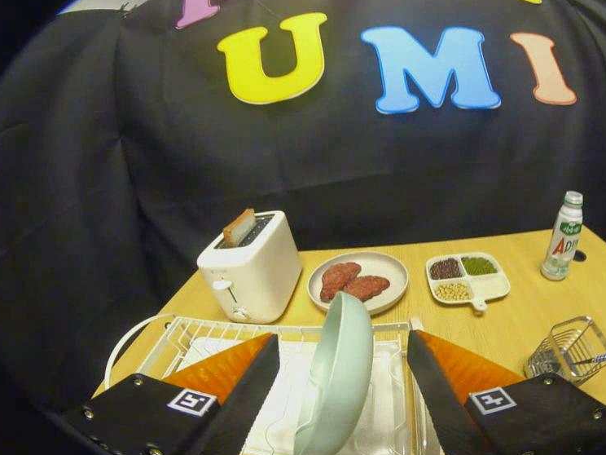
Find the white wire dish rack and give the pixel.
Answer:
(178,329)

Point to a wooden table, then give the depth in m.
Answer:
(537,303), 0.306 m

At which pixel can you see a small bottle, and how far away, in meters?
(563, 236), 0.298 meters

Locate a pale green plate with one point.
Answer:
[335,377]

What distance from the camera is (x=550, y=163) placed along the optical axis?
1.676 ft

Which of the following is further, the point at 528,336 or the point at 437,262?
the point at 437,262

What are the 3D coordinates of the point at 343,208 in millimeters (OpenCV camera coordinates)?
(109, -60, 719)

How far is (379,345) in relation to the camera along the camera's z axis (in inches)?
13.40

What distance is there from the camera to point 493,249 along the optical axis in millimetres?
512

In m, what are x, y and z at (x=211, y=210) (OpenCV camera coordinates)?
(-0.288, -0.060, 0.801)

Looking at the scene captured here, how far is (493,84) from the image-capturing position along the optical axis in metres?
0.482

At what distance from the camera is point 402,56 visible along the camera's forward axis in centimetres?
51.9

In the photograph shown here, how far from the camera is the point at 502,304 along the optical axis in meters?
0.343

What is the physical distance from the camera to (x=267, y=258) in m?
0.454

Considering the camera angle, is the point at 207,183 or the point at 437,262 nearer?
the point at 437,262

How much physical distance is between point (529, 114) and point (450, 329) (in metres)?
0.701

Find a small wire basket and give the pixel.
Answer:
[563, 349]

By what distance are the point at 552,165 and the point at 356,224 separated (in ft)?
2.141

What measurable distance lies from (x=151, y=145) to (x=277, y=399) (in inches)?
34.32

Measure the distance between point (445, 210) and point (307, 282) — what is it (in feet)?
1.432

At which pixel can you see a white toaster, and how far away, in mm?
(252, 271), 415 mm

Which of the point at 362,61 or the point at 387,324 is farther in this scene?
the point at 362,61

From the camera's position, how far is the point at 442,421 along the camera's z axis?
0.205ft
